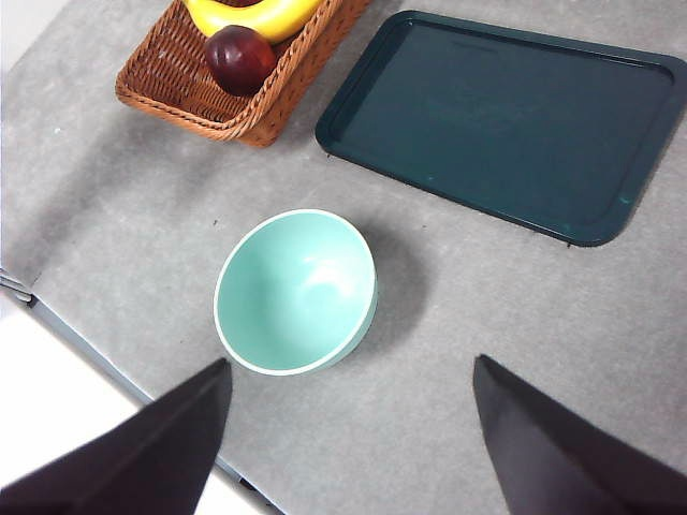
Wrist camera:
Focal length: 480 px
- If the gripper were to line up with the teal bowl at column 295, row 290, would it shift left or right?
= left
- If the gripper were to line up with the dark green flat tray at column 505, row 119, would it shift left or right?
= right
- If the gripper were to line up with the dark maroon plum at column 240, row 60, would it shift left or right?
= left
- Find the gripper-frame vertical offset from the pointing axis to the dark maroon plum at column 240, row 60. Report lengths in mm.
= up by 78
- Along the viewing direction, how far away is the dark maroon plum at column 240, row 60? Report lengths in mm. Number only.
= 440
- the depth at the dark green flat tray at column 505, row 119? Report lengths in mm. Number only.
= 385
- Along the line the hand is pointing, how far ahead of the fingertips does the teal bowl at column 295, row 290 lie? Report lengths in mm. Number only.
= 241
